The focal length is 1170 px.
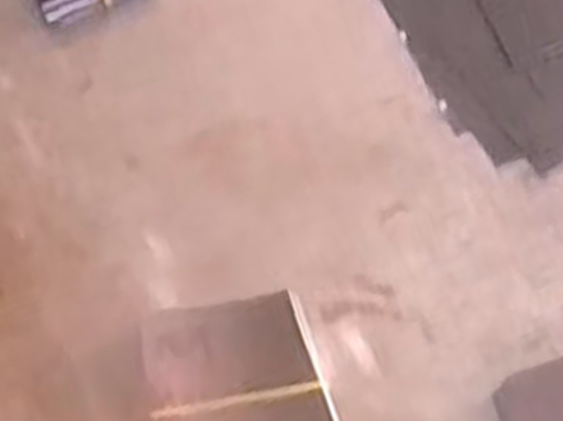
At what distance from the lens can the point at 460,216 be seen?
0.659 m

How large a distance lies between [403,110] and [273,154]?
0.081m

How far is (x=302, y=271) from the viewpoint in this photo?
0.646 meters

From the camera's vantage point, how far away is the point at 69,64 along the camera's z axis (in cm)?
70.1

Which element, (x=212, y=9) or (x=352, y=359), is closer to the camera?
(x=352, y=359)

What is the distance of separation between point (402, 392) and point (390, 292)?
5.5 cm

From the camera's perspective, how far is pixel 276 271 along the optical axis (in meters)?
0.645

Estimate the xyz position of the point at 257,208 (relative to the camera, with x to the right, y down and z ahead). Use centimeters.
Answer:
(-1.3, -0.1, 66.1)

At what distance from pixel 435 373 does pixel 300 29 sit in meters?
0.225

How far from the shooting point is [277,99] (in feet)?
2.259

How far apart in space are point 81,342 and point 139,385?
4.1cm

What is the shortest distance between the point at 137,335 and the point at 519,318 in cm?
20.5

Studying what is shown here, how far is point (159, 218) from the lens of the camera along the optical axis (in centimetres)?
65.9

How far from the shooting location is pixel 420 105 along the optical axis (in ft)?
2.239

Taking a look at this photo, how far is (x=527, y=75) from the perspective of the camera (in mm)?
686

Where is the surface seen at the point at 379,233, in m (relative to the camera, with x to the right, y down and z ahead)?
(0.055, 0.013, 0.655)

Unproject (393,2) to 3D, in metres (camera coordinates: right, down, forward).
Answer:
(0.069, -0.129, 0.714)

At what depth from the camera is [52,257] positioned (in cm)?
65.0

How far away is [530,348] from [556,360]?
1.5 cm
